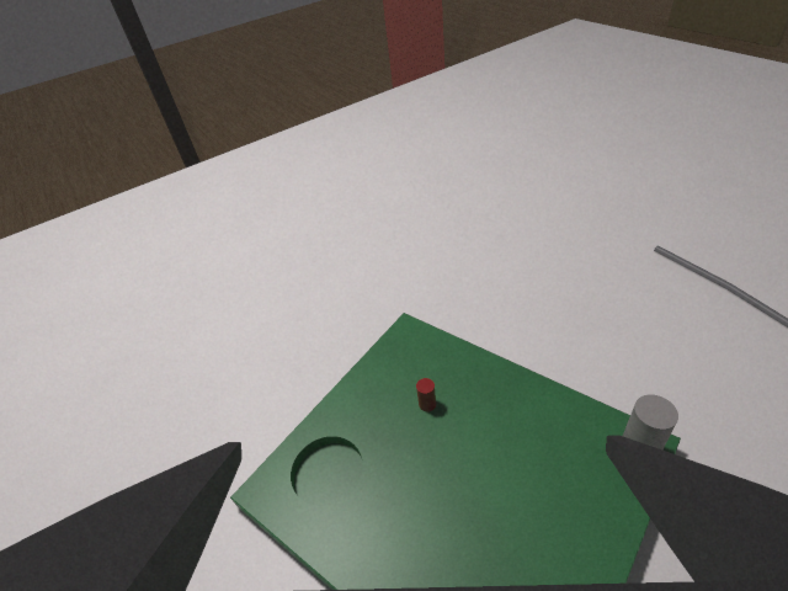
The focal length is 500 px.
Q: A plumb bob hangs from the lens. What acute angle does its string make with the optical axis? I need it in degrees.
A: 47 deg.
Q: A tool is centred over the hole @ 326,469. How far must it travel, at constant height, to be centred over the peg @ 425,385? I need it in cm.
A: 6.4 centimetres.
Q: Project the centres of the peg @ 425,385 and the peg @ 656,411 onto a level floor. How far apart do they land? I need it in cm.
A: 10.7 centimetres.
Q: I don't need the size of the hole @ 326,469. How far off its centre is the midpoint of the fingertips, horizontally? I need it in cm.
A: 8.1 centimetres.
